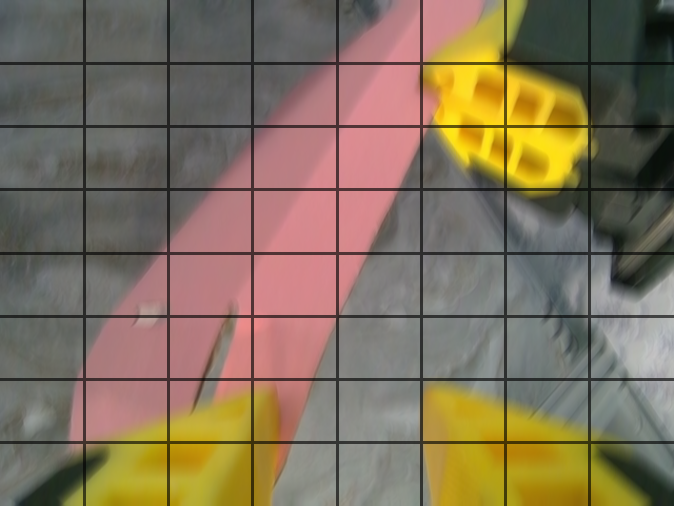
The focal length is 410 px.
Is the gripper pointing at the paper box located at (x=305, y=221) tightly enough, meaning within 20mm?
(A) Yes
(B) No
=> B
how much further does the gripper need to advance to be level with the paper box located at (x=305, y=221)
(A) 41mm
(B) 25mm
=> A
